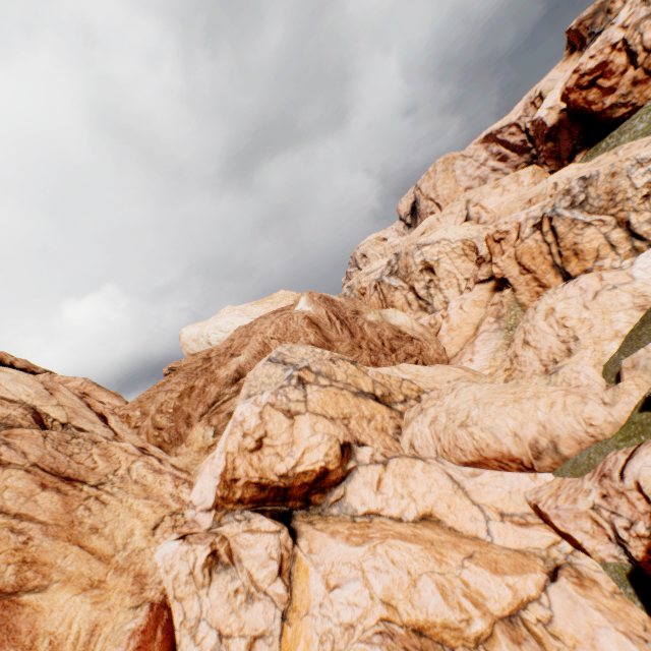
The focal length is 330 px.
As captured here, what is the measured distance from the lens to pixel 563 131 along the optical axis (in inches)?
2303

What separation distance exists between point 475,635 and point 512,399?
605cm

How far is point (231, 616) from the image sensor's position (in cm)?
862

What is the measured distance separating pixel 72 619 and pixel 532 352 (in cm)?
1505

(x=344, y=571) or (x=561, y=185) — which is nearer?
(x=344, y=571)

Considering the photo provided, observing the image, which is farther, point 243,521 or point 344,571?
point 243,521

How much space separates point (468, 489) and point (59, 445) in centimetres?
1462

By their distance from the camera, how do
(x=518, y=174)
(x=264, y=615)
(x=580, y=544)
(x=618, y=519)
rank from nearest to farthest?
(x=618, y=519) < (x=580, y=544) < (x=264, y=615) < (x=518, y=174)

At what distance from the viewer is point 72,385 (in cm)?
2080

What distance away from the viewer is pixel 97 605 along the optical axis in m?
7.99

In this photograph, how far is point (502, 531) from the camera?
8.77 m

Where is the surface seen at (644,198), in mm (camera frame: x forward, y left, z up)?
(20188, -19777, 7854)

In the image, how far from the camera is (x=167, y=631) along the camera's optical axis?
8.55 meters

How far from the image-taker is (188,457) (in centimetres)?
1512

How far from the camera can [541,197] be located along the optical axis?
3800 cm

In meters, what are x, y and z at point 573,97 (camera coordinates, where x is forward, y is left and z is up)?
(52.94, -40.28, 37.14)

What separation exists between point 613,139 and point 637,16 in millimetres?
15086

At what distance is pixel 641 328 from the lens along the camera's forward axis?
30.0 feet

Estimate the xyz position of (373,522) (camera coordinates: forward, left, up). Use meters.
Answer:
(10.02, -1.49, -6.06)

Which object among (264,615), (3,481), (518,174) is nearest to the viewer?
(264,615)

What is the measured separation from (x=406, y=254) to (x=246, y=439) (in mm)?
42285

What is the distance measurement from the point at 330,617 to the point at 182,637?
436cm

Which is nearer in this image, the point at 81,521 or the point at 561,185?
the point at 81,521
